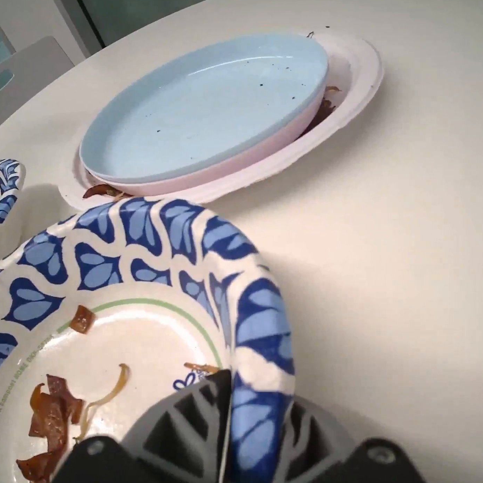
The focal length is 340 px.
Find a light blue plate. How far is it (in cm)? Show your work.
Position in the image: (221, 98)
Opposite edges: (83, 164), (324, 51)
Size in pixels = √((324 − 83)² + (164 − 51)²) = 266 px
True size ≈ 18.2 cm
Depth = focal length × true size / size in pixels = 340 × 18.2 / 266 = 23.3 cm
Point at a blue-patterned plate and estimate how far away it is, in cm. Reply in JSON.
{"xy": [174, 283], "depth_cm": 15.8}
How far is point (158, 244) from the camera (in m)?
0.15
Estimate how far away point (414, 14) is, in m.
0.30
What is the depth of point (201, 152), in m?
0.21
